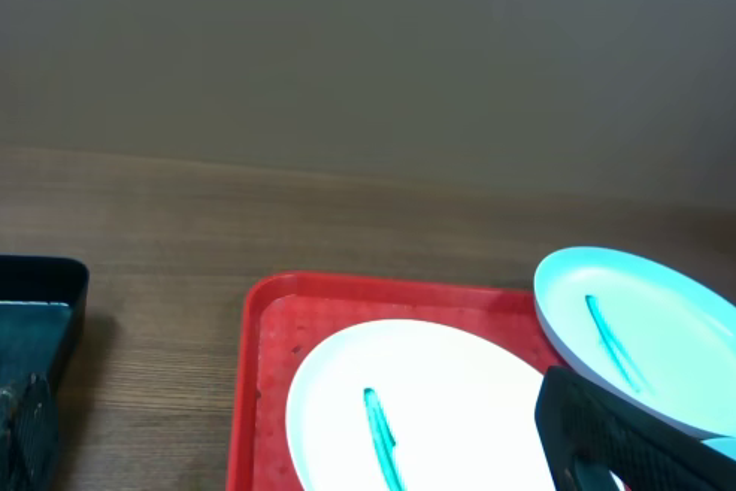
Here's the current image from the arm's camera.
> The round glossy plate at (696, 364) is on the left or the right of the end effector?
right
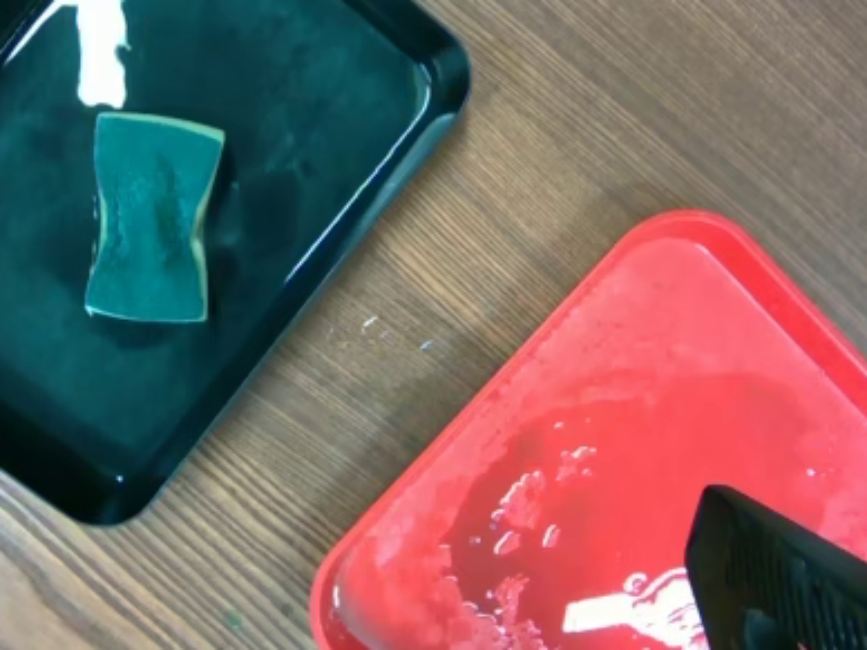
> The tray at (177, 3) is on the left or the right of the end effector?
left
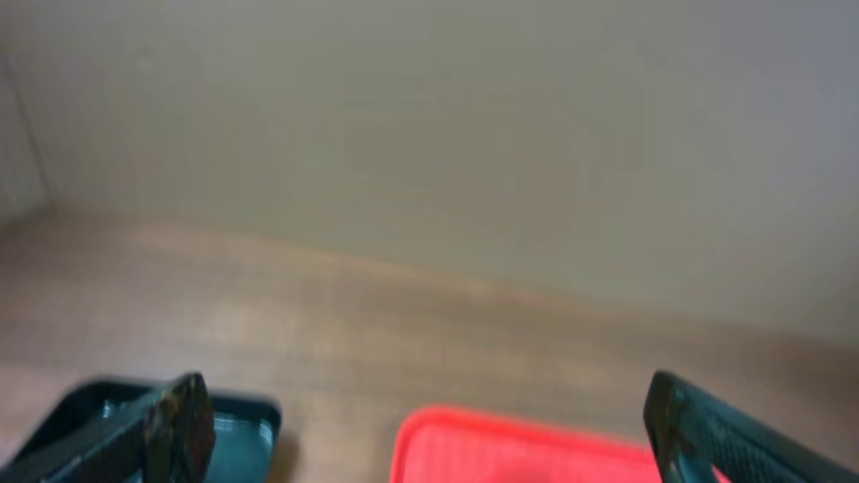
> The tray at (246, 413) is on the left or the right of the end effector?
left
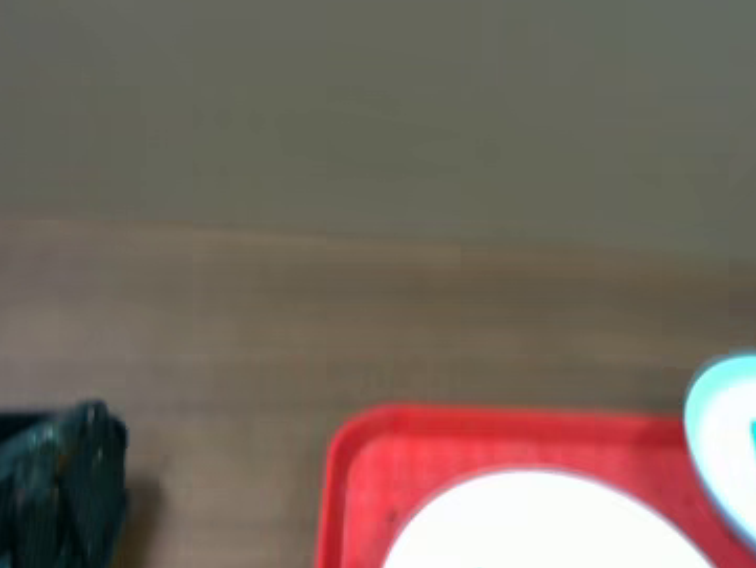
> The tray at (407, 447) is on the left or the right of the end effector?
left
